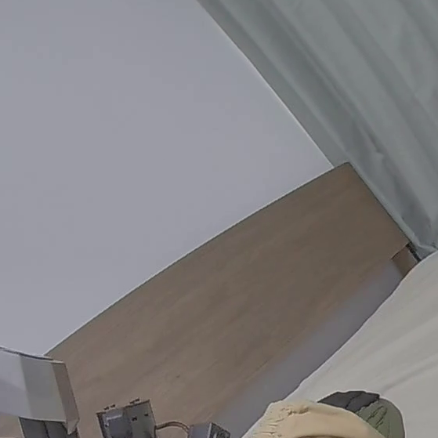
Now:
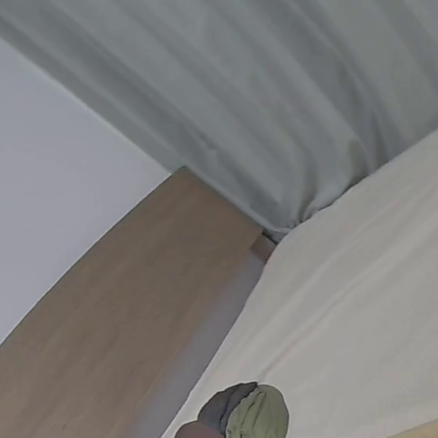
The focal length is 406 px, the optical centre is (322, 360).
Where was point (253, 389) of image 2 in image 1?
[374, 400]
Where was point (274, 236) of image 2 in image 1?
[418, 252]
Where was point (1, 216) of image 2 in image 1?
[169, 167]
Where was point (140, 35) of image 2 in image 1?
[335, 28]
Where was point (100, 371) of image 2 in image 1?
[225, 335]
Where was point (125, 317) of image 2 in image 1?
[261, 292]
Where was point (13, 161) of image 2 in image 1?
[190, 119]
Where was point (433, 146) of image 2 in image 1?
out of view
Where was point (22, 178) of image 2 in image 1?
[195, 136]
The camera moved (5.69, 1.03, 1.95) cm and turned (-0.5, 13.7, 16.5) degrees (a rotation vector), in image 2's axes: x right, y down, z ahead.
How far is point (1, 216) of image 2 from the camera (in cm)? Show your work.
Match in image 1: (169, 167)
Lens distortion: too large to triangulate
Depth ≈ 96.9 cm
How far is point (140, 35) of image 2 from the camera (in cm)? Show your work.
Match in image 1: (335, 28)
Lens distortion: too large to triangulate
Depth ≈ 102.3 cm
